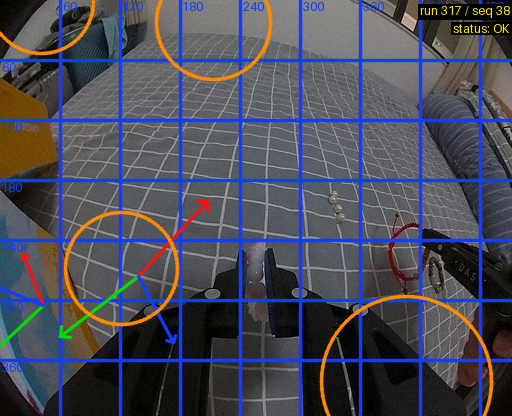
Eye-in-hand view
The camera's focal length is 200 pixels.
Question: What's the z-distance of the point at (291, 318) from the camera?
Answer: 6.6 centimeters, roughly.

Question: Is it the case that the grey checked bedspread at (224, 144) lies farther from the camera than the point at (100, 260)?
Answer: Yes

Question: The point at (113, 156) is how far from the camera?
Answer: Approximately 24.8 centimeters.

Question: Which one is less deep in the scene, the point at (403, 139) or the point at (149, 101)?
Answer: Going with the point at (149, 101).

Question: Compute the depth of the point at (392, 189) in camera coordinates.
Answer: Depth: 31.7 centimeters.

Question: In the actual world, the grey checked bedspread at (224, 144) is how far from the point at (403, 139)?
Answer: It comes to 59.2 centimeters.

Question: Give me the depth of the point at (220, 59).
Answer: Depth: 53.8 centimeters.

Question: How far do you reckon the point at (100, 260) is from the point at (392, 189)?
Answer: They're about 47.5 centimeters apart.

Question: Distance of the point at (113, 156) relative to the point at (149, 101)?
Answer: Approximately 19.4 centimeters.

